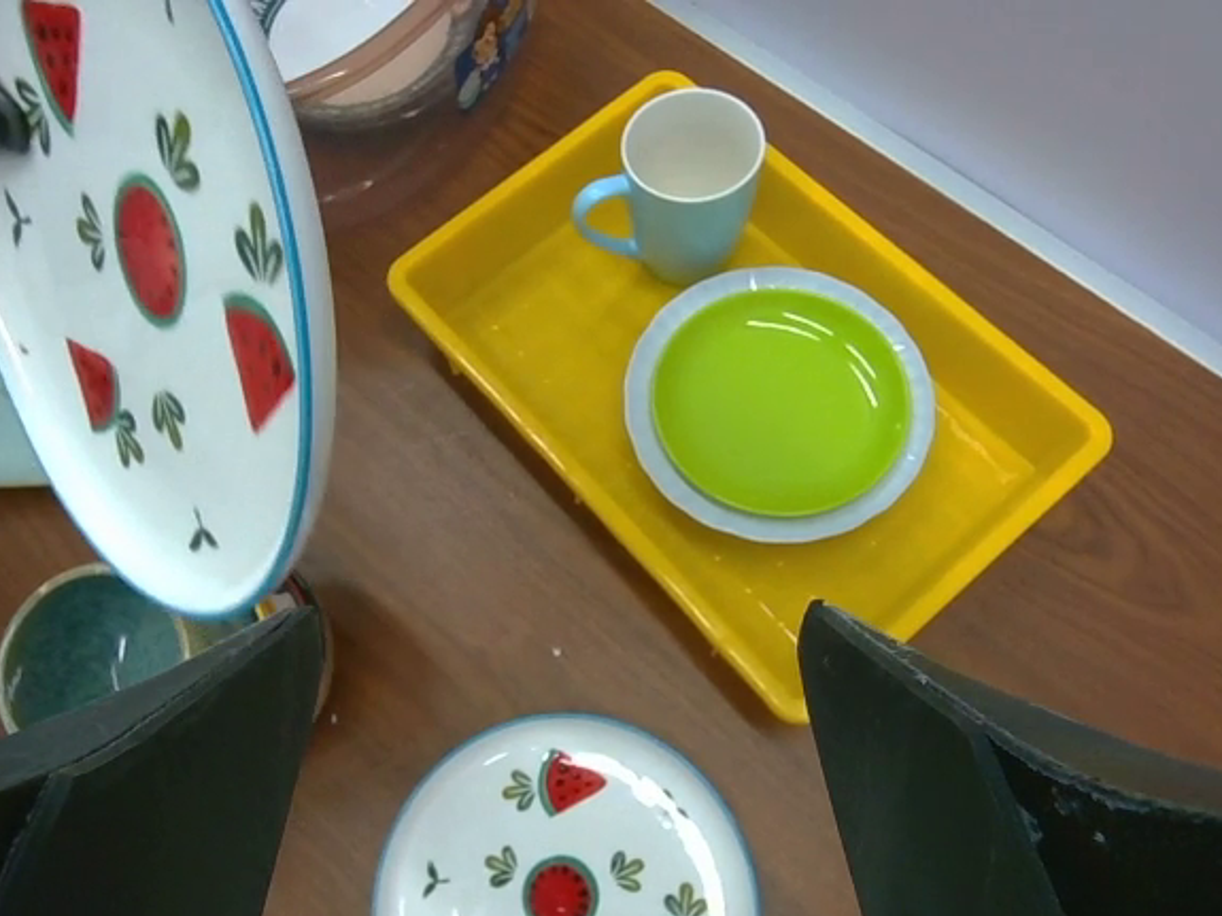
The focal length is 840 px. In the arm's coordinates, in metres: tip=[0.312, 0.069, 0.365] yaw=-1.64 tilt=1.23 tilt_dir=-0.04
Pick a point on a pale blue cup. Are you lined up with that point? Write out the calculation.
Pale blue cup: pixel (687, 181)
Where the gripper would land if lowered straight down: (616, 762)
Gap right in the image ≈ 0.052 m
Gap up in the image ≈ 0.336 m
Image right, in the arm's axes = (cos(yaw), sin(yaw)) = (cos(-1.64), sin(-1.64)) = (-0.069, -0.998)
Image up, in the arm's axes = (-sin(yaw), cos(yaw)) = (0.998, -0.069)
Move = gap right × image right + gap up × image up = 0.052 × (-0.069, -0.998) + 0.336 × (0.998, -0.069) = (0.332, -0.075) m
Goal = tip + move = (0.312, 0.069) + (0.332, -0.075) = (0.644, -0.006) m
Distance to move = √(0.332² + (-0.075)²) = 0.340 m
Lined up (within 0.02 m)? 0.340 ≥ 0.02, so no
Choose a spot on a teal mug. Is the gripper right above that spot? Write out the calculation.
Teal mug: pixel (94, 649)
Where the gripper would land if lowered straight down: (616, 762)
Gap right in the image ≈ -0.256 m
Gap up in the image ≈ 0.048 m
Image right, in the arm's axes = (cos(yaw), sin(yaw)) = (cos(-1.64), sin(-1.64)) = (-0.069, -0.998)
Image up, in the arm's axes = (-sin(yaw), cos(yaw)) = (0.998, -0.069)
Move = gap right × image right + gap up × image up = -0.256 × (-0.069, -0.998) + 0.048 × (0.998, -0.069) = (0.066, 0.252) m
Goal = tip + move = (0.312, 0.069) + (0.066, 0.252) = (0.378, 0.321) m
Distance to move = √(0.066² + 0.252²) = 0.260 m
Lined up (within 0.02 m)? 0.260 ≥ 0.02, so no
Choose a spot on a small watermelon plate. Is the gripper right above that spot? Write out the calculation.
Small watermelon plate: pixel (564, 893)
Where the gripper would land if lowered straight down: (616, 762)
Gap right in the image ≈ -0.030 m
Gap up in the image ≈ -0.068 m
Image right, in the arm's axes = (cos(yaw), sin(yaw)) = (cos(-1.64), sin(-1.64)) = (-0.069, -0.998)
Image up, in the arm's axes = (-sin(yaw), cos(yaw)) = (0.998, -0.069)
Move = gap right × image right + gap up × image up = -0.030 × (-0.069, -0.998) + (-0.068) × (0.998, -0.069) = (-0.066, 0.035) m
Goal = tip + move = (0.312, 0.069) + (-0.066, 0.035) = (0.246, 0.104) m
Distance to move = √((-0.066)² + 0.035²) = 0.075 m
Lined up (within 0.02 m)? 0.075 ≥ 0.02, so no
